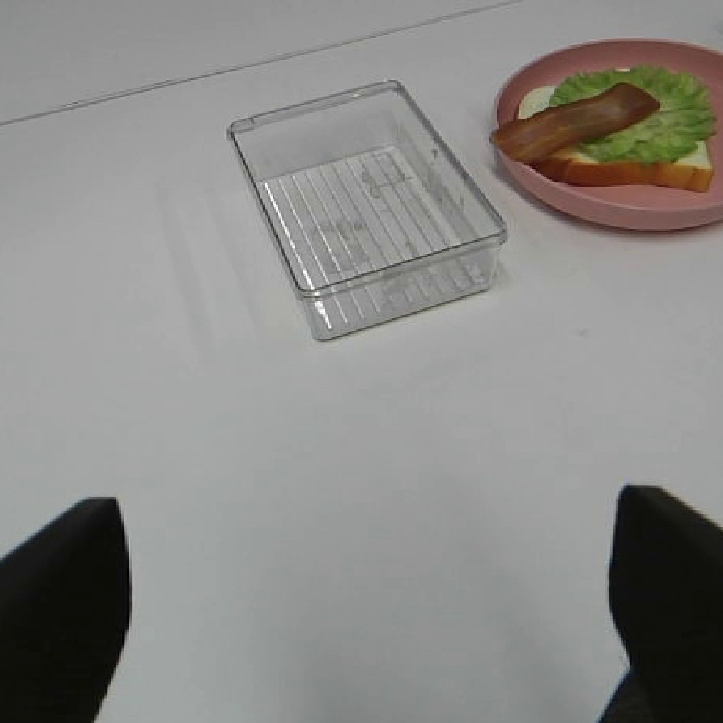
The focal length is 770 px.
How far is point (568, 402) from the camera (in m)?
0.433
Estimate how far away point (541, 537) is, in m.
0.380
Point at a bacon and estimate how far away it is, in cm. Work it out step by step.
Location: (560, 126)
Edges: (502, 149), (651, 96)
Size in the image = √((651 - 502)² + (149 - 96)²) = 158 px
Real size ≈ 11.6 cm
Distance = focal length · real size / size in the image = 770 · 11.6 / 158 = 56.5 cm
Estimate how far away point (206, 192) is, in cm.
58.1
